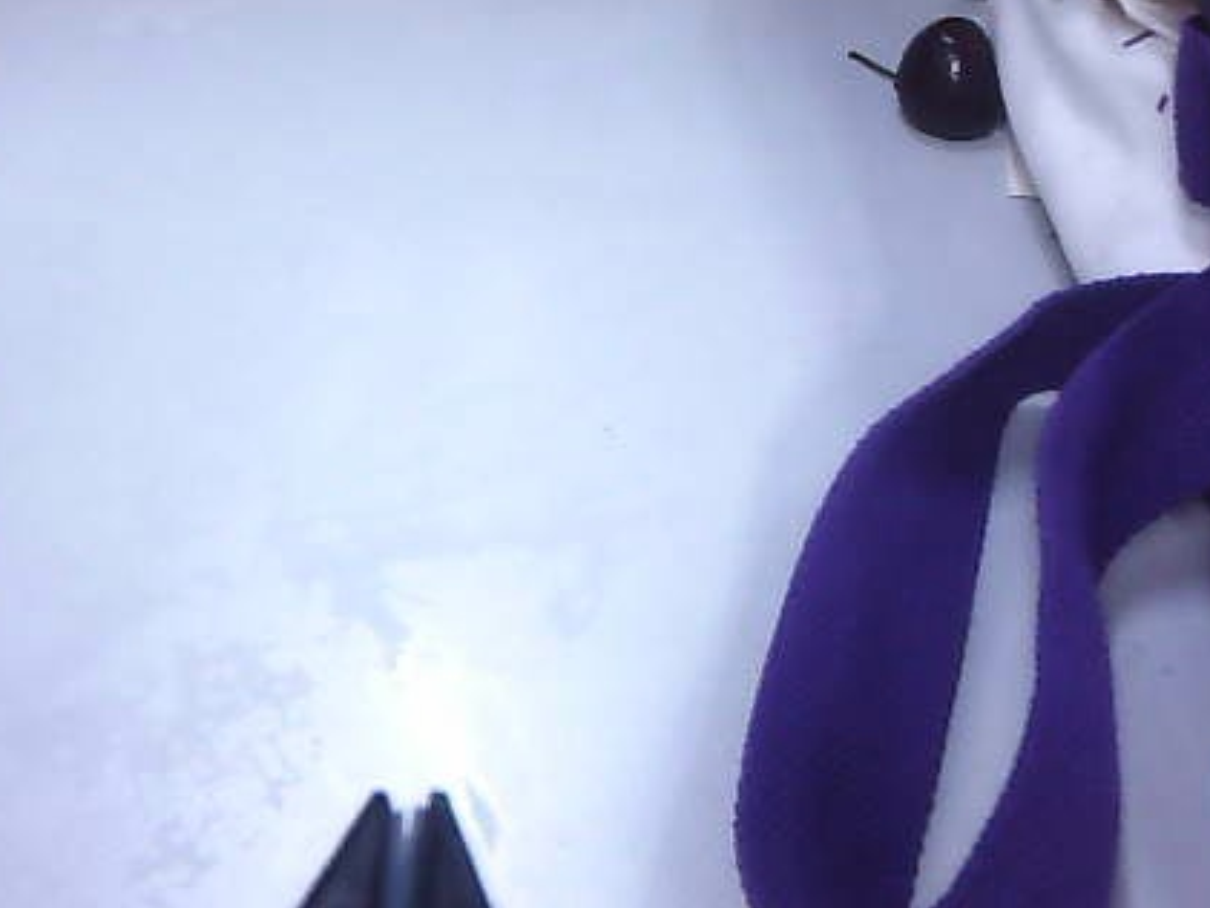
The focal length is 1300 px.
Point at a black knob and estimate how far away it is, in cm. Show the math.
Location: (947, 79)
Edges: (915, 36), (955, 141)
Apparent size = sqrt((955 - 915)**2 + (141 - 36)**2) = 112 px
True size ~ 2.9 cm
Distance from the camera = focal length * true size / apparent size = 1300 * 2.9 / 112 = 33.7 cm
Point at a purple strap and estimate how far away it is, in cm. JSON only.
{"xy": [1073, 616], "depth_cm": 20.0}
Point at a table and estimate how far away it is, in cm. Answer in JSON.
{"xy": [24, 343], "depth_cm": 30.4}
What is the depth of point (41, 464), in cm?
27.9
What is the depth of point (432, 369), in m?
0.295
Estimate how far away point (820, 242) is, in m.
0.319
